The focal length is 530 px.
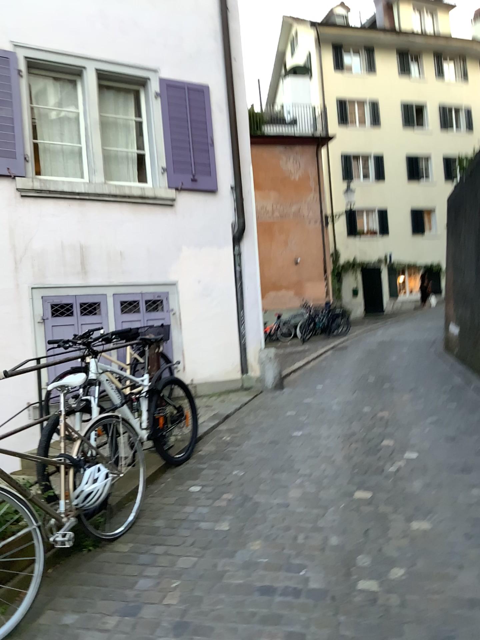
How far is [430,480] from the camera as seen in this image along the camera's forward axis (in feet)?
11.6

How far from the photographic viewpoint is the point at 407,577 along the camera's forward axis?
242cm

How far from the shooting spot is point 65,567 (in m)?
2.63

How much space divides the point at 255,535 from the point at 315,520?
1.23 feet

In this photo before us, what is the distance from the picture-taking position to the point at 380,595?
2.29 meters

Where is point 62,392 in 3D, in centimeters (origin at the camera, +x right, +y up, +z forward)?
(-97, -44, 294)

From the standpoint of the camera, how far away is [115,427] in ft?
10.5

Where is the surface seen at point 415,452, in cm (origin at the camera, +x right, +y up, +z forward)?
(134, -106, 405)

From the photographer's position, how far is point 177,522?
3.12 m

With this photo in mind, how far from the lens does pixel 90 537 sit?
2869 millimetres

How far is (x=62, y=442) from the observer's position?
2.97 metres

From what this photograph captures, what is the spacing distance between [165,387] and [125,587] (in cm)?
184

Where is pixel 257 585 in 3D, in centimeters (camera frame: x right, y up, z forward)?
(8, -124, 243)

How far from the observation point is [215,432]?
193 inches
